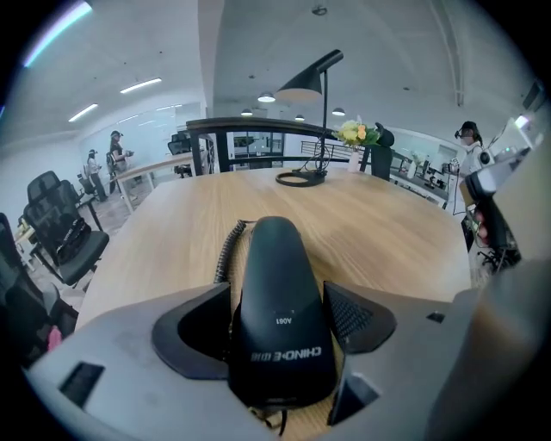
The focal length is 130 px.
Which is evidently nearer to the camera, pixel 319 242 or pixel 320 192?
pixel 319 242

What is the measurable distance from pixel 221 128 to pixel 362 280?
0.800 metres

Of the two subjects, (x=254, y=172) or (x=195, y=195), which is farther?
(x=254, y=172)

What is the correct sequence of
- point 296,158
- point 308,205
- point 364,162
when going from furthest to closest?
point 364,162 > point 296,158 > point 308,205

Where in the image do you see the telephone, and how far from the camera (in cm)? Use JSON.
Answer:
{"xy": [274, 259], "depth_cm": 10.0}

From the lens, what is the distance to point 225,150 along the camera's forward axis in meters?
0.637

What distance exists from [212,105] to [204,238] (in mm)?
5214

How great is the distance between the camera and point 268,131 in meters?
0.676

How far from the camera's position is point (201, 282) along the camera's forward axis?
0.128 meters

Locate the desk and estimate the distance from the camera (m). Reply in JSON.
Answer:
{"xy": [396, 232], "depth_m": 0.217}

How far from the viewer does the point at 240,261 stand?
0.159m

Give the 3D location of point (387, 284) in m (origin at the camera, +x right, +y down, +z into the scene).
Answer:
(0.140, 0.083, 0.126)

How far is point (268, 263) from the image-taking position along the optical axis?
0.320 ft

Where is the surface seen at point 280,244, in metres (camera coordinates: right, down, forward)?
(0.002, 0.021, 0.112)

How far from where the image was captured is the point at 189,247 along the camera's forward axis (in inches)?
6.65

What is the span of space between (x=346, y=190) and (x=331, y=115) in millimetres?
5884

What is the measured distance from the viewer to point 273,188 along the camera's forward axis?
38.0 centimetres

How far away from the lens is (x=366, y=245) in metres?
0.185

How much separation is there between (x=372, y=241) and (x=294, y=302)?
0.195 meters

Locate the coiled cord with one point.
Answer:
(227, 251)
